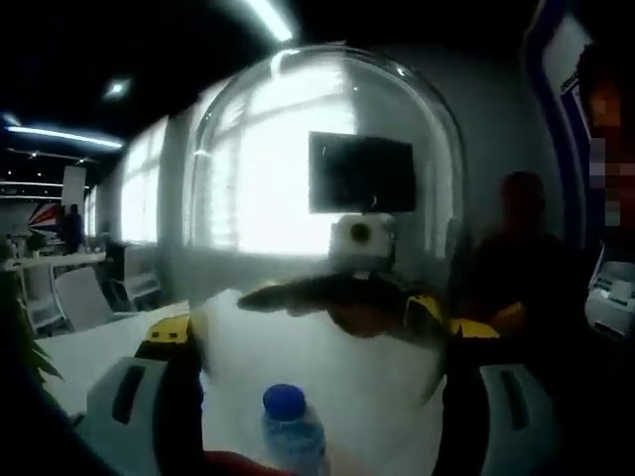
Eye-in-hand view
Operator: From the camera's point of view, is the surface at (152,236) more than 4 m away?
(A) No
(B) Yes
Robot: (A) No
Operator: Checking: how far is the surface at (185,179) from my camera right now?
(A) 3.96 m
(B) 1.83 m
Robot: (B) 1.83 m
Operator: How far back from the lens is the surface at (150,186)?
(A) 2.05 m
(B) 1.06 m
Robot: (A) 2.05 m
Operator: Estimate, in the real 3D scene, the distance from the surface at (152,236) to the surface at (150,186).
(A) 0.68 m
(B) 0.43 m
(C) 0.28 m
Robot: (A) 0.68 m
